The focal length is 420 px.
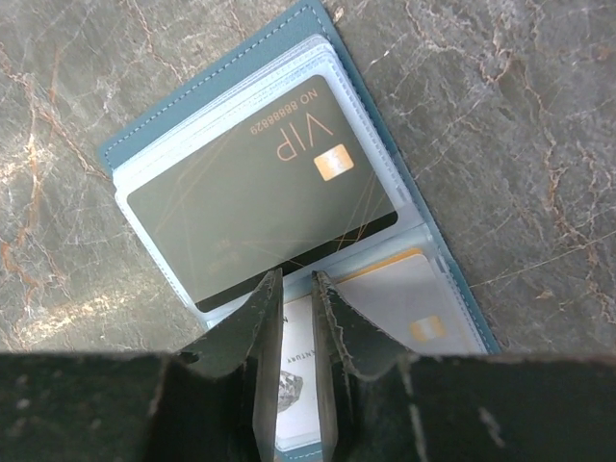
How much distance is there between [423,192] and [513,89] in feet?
0.139

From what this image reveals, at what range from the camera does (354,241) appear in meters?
0.142

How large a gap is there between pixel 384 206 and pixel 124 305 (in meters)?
0.127

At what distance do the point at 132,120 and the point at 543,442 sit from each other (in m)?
0.170

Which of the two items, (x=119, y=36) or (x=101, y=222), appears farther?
(x=101, y=222)

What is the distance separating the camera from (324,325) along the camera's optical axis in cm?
9.5

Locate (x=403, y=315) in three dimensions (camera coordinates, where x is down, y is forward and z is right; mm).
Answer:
(29, 144, 33)

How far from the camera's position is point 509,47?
0.129 m

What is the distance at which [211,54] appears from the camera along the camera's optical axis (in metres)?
0.150

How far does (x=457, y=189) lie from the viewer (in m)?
0.143

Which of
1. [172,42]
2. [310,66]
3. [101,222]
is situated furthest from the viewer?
[101,222]

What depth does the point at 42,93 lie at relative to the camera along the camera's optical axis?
170 millimetres

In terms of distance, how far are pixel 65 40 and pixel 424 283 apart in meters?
0.165

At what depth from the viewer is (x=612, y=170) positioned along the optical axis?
0.131 m

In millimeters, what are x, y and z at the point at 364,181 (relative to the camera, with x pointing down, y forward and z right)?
(-16, 135, 18)

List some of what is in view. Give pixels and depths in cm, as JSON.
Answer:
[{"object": "grey-olive VIP card", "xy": [255, 193], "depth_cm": 14.4}]

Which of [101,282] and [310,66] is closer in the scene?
[310,66]

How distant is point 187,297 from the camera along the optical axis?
6.31 inches
